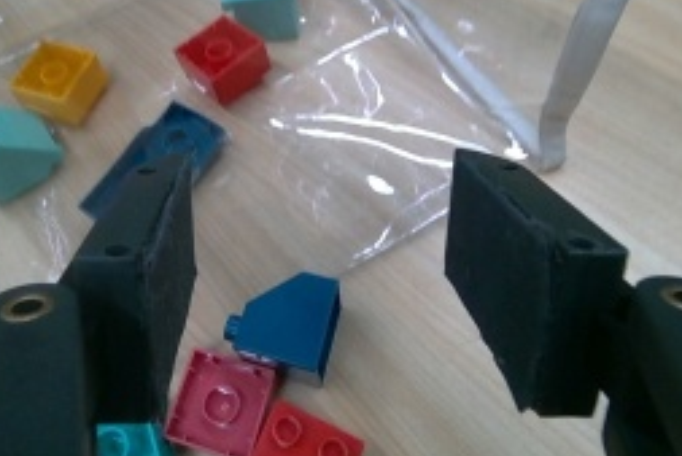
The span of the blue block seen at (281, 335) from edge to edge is 30 millimeters.
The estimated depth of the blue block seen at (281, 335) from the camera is 192 millimeters.
